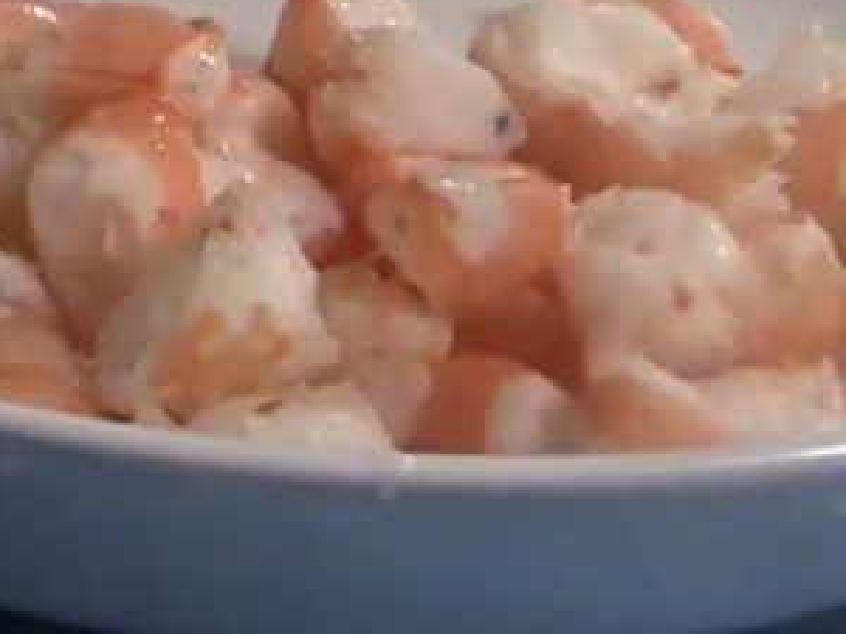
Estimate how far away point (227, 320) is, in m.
0.543
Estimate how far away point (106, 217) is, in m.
0.561
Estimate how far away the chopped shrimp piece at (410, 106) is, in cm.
57.7
